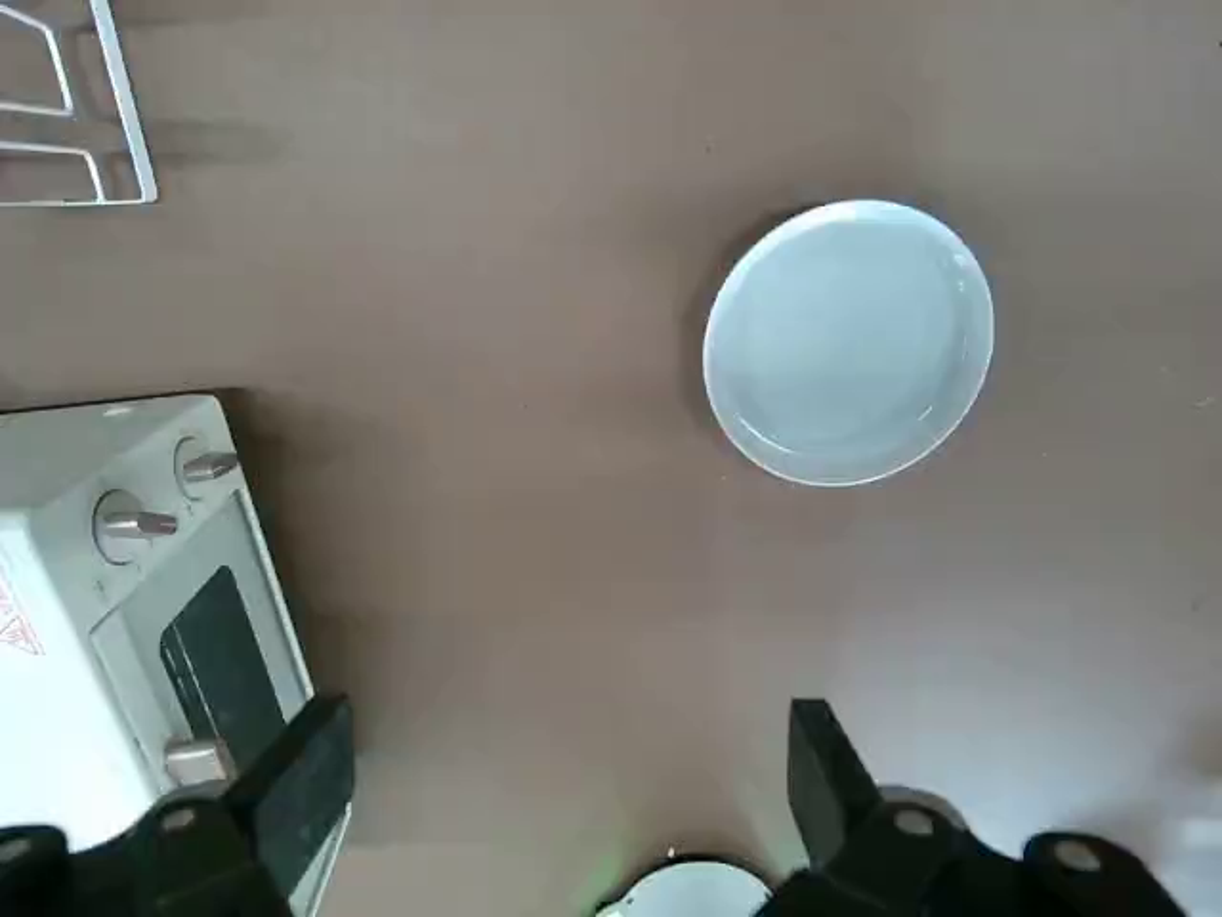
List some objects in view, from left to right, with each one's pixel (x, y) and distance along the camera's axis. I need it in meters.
white wire rack: [94, 130]; 0.433 m
white toaster oven: [149, 648]; 0.376 m
white round object: [852, 339]; 0.483 m

